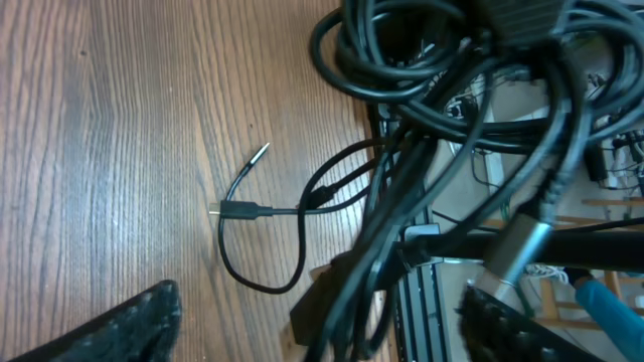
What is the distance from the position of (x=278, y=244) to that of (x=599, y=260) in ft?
0.863

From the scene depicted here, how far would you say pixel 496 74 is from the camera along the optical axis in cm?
11.6

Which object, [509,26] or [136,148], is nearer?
[509,26]

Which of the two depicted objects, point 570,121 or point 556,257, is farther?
point 556,257

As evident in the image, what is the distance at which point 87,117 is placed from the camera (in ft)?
0.971

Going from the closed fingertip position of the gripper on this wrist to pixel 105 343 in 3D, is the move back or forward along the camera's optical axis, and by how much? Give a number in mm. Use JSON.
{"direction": "back", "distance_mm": 30}

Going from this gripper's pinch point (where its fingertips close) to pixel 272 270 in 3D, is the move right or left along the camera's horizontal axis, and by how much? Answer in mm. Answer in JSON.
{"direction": "left", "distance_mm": 51}

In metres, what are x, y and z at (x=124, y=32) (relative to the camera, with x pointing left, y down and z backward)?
(0.195, -0.146, -0.319)

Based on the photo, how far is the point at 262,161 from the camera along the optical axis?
35.1 cm

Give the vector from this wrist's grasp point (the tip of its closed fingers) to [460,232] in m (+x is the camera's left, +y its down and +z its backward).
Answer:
(-0.044, -0.017, -0.008)

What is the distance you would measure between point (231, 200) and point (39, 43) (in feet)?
0.722

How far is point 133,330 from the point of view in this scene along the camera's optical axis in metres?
0.074

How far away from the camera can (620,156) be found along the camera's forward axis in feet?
7.572

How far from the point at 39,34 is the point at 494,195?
387 mm

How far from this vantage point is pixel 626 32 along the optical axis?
0.100 metres

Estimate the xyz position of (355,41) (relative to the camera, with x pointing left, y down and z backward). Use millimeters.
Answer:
(-12, -52, -120)

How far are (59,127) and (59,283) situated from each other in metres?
0.135

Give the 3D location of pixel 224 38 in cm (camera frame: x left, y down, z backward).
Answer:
(10.7, -15.6, -35.6)

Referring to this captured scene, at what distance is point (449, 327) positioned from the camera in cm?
38.3

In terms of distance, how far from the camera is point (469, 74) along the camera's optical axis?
0.377 feet

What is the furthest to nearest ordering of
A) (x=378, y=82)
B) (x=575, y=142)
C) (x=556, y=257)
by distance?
1. (x=556, y=257)
2. (x=378, y=82)
3. (x=575, y=142)

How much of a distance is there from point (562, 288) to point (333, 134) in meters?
1.392

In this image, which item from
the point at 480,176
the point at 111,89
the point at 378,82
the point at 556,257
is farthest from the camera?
the point at 480,176

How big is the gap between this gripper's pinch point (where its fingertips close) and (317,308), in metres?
0.019

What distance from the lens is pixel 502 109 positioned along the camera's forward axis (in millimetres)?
1807

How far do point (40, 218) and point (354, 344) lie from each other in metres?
0.300
